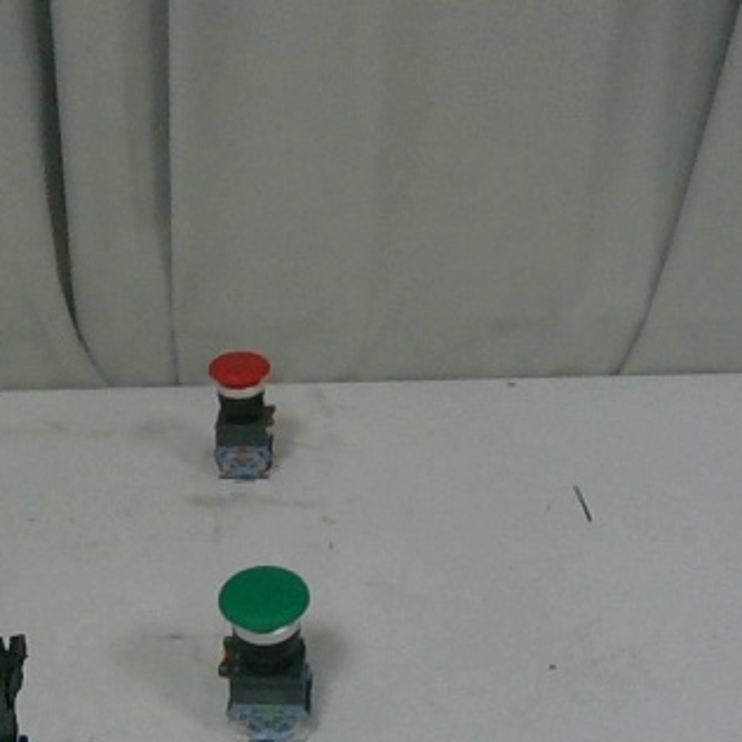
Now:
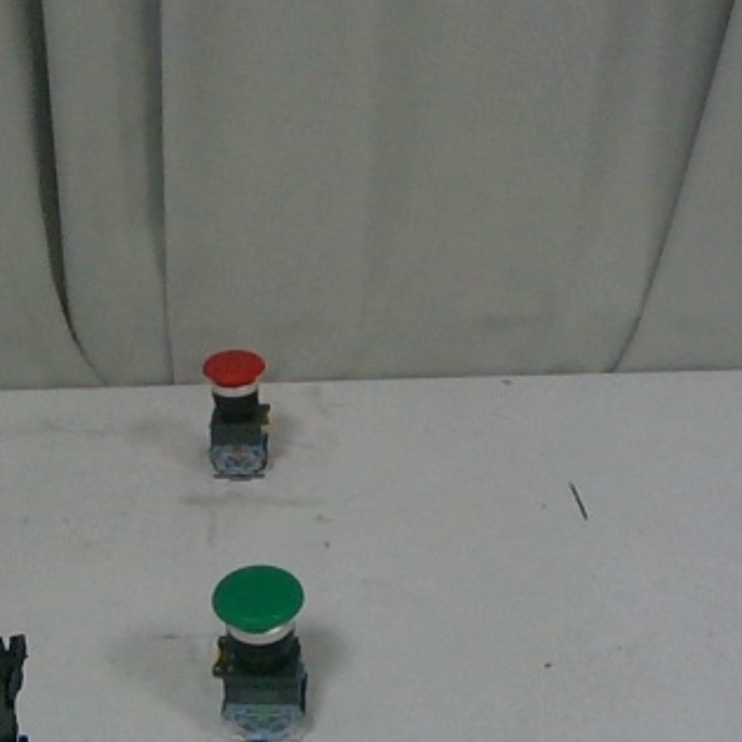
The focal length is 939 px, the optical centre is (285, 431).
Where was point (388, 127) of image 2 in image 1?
[394, 130]
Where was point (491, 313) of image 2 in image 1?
[496, 315]
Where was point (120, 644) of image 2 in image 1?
[126, 644]
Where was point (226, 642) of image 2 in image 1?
[232, 642]
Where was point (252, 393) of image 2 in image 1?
[257, 394]
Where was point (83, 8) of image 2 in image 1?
[91, 10]
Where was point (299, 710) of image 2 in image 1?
[304, 710]
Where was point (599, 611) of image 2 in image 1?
[603, 613]
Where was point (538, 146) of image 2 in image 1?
[544, 149]
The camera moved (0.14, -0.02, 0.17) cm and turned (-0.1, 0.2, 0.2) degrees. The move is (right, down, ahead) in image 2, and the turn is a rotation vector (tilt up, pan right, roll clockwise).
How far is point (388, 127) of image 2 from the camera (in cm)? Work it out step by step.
Same point in image 1: (394, 130)
Lens distortion: small
Corrected for the turn = (394, 130) rotated by (0.1, -0.2, -0.2) degrees = (390, 128)
Disparity in x = 390 − 388 = 2 px, too small to triangulate
Depth ≈ 57.8 cm
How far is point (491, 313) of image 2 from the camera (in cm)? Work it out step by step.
Same point in image 1: (496, 315)
Lens distortion: small
Corrected for the turn = (496, 315) rotated by (0.1, -0.2, -0.2) degrees = (492, 313)
Disparity in x = 492 − 491 = 1 px, too small to triangulate
Depth ≈ 66.2 cm
